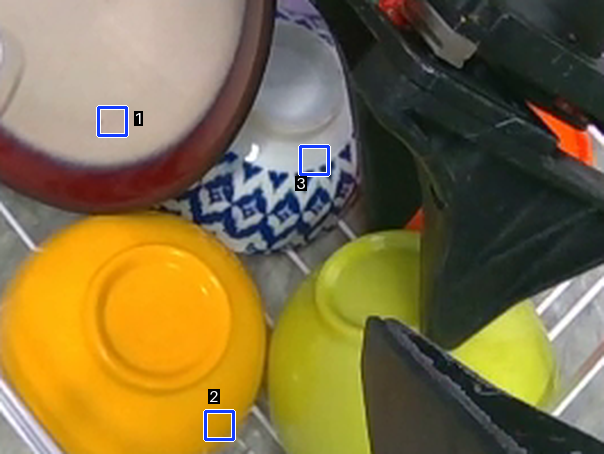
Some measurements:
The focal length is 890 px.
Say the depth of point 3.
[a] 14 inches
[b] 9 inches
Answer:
a
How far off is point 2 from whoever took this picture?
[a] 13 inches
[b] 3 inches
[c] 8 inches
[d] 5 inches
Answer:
a
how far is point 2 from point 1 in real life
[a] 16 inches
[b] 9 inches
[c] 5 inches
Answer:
c
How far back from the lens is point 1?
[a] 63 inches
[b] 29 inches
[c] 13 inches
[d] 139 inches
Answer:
c
